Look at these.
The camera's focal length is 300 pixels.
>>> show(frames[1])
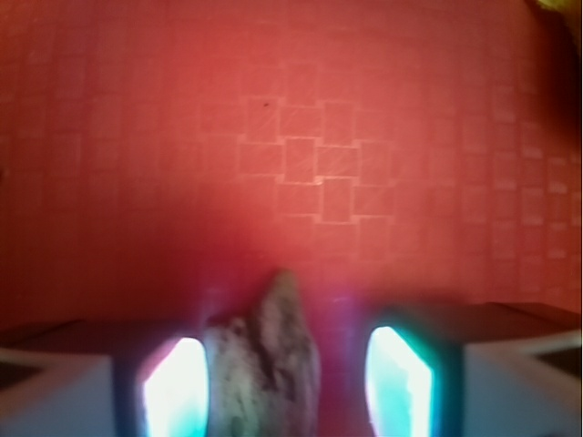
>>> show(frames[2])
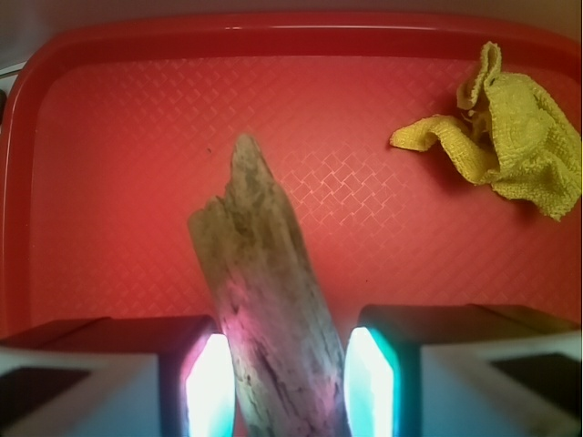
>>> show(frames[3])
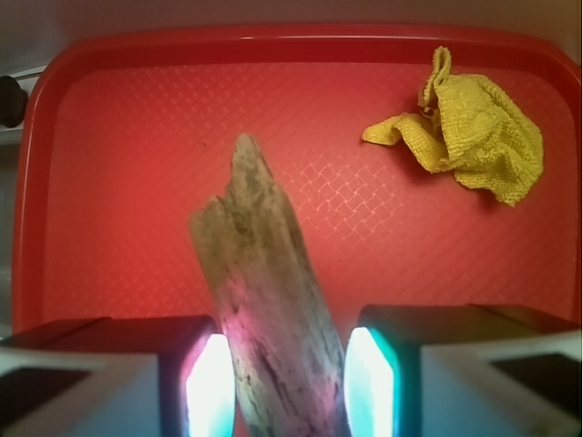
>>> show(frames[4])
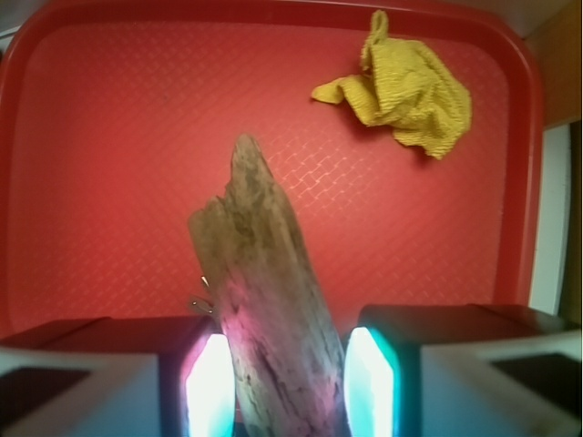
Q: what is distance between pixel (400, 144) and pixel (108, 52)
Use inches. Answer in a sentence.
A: Pixel (108, 52) lies at a distance from pixel (400, 144) of about 8.8 inches.
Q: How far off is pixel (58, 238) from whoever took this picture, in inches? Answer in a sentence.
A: The camera sees pixel (58, 238) at a depth of 8.5 inches.
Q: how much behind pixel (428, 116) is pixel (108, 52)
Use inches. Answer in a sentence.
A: Relative to the camera, pixel (108, 52) is deeper than pixel (428, 116) by 1.3 inches.
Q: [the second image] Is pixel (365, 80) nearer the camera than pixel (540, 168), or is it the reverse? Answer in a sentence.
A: Between pixel (365, 80) and pixel (540, 168), the one closer to the camera is pixel (540, 168).
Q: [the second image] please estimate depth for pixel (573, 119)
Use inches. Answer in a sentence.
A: The distance from the camera to pixel (573, 119) is 6.3 inches.
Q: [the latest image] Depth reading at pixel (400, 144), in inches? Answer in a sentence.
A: From where the picture was taken, pixel (400, 144) is about 8.1 inches away.
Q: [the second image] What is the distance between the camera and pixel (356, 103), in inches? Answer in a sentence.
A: The range from the camera to pixel (356, 103) is 6.8 inches.
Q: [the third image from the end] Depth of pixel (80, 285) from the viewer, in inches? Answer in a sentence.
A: Relative to the camera, pixel (80, 285) sits at a depth of 7.3 inches.
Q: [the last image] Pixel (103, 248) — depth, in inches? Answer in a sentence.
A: In camera coordinates, pixel (103, 248) has a depth of 8.5 inches.
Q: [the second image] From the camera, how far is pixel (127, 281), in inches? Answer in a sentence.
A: Looking through the camera, pixel (127, 281) is about 7.2 inches away.
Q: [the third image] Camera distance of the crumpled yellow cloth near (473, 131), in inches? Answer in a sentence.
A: The crumpled yellow cloth near (473, 131) sits 5.6 inches from the camera.
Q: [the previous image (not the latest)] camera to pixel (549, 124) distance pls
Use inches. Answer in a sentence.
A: Seen from the camera, pixel (549, 124) lies at a depth of 7.0 inches.
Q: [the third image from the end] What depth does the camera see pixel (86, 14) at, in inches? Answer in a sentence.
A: The distance between the lens and pixel (86, 14) is 6.5 inches.
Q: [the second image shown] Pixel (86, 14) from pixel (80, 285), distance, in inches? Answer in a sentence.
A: The distance from pixel (86, 14) to pixel (80, 285) is 6.6 inches.
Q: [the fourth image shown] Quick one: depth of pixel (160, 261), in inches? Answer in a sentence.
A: The estimated depth of pixel (160, 261) from the camera is 8.4 inches.
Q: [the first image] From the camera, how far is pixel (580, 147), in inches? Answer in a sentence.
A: The camera depth at pixel (580, 147) is 3.3 inches.
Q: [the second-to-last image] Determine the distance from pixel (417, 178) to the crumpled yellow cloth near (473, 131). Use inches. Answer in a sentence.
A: The 3D distance between pixel (417, 178) and the crumpled yellow cloth near (473, 131) comes to 1.9 inches.
